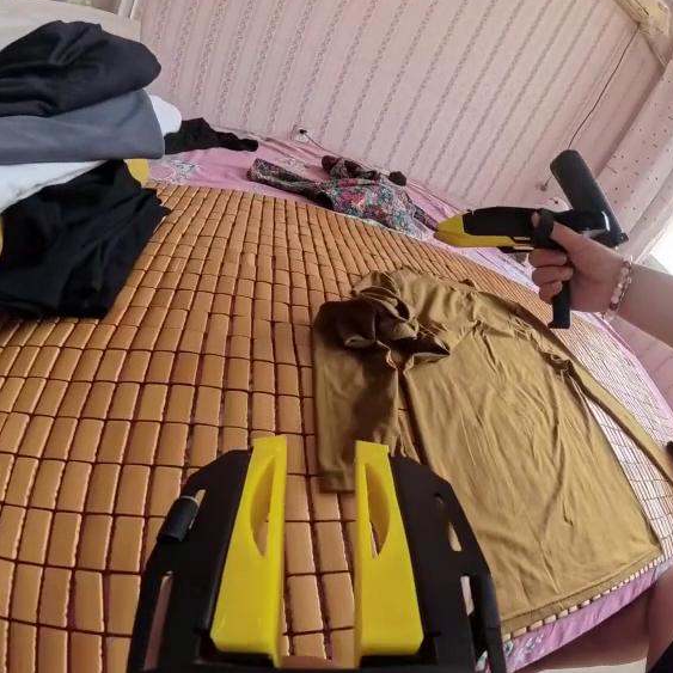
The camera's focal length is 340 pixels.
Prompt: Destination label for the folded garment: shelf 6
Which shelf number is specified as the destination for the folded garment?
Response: Shelf 6.

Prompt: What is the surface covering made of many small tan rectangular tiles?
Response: It is a bamboo-style mat laid over the bed.

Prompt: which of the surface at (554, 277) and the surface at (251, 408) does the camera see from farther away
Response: The surface at (554, 277).

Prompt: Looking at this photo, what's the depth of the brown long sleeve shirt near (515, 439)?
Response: Approx. 35.3 cm.

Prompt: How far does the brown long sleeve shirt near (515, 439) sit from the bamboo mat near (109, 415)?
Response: Approx. 41.5 cm.

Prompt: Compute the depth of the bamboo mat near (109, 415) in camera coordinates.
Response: Approx. 21.6 cm.

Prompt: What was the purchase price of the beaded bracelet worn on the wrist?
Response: The purchase price of the bracelet cannot be determined from the photo.

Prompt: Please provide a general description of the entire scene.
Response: The photo shows a bed covered with a tiled mat in a room with pink patterned wallpaper. A brown garment is spread out on the mat, a stack of clothes sits on the left, and more clothing lies near the wall. A hand on the right holds a black and yellow device, and a black and yellow gripper appears in the foreground.

